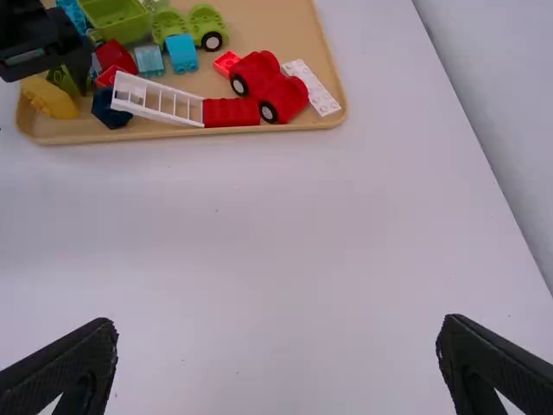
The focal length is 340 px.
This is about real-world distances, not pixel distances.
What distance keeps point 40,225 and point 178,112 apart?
0.183m

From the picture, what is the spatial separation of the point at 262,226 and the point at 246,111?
0.450ft

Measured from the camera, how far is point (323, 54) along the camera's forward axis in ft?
1.560

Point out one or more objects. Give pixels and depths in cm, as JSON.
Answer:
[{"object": "white ladder", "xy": [160, 100], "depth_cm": 38.0}, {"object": "wooden tray", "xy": [333, 86], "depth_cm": 44.9}, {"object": "yellow block", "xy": [50, 97], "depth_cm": 35.5}]

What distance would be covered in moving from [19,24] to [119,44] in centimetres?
12.9

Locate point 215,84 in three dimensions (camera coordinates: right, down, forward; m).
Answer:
(-0.078, -0.160, 0.426)

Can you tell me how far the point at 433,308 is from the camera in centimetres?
33.9

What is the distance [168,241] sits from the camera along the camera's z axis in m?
0.334

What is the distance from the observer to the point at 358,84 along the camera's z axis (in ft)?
1.525

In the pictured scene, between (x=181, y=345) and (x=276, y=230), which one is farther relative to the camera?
(x=276, y=230)

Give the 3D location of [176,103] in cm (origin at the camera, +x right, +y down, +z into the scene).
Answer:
(-11.6, -12.5, 38.9)

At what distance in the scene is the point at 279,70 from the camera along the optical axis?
416 millimetres

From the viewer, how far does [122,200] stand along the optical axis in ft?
1.139

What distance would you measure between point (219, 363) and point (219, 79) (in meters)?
0.330

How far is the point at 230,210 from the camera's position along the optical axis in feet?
1.173

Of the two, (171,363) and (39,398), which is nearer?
(39,398)

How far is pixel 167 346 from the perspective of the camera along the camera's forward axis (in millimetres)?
293

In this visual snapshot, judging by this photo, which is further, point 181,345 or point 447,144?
point 447,144
